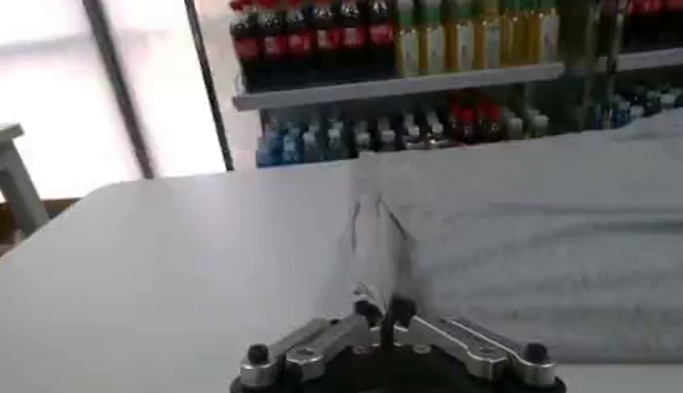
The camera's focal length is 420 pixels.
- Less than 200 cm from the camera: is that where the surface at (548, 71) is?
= Yes
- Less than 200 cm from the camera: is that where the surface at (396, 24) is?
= Yes
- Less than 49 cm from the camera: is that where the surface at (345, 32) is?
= No
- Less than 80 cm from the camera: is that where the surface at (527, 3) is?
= No
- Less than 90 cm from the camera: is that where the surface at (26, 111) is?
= No
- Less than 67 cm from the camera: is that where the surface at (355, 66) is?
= No
